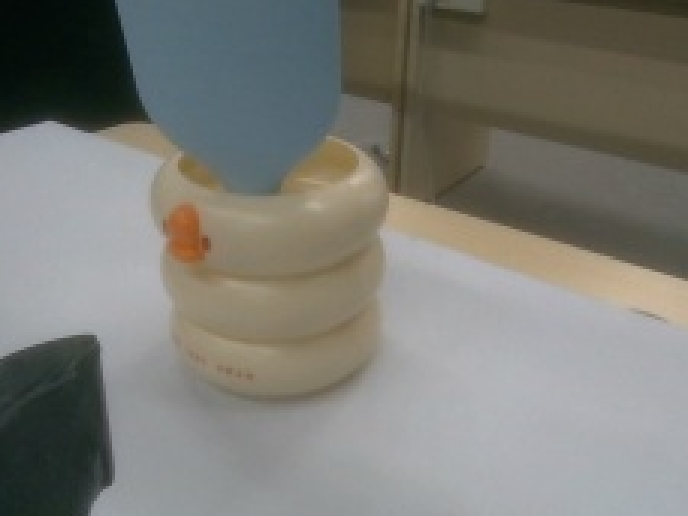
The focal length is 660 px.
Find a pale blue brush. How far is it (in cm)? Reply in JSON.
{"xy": [230, 10], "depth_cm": 20.2}
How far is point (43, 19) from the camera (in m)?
1.308
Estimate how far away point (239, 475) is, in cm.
26.8
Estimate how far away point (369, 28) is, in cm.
178.4
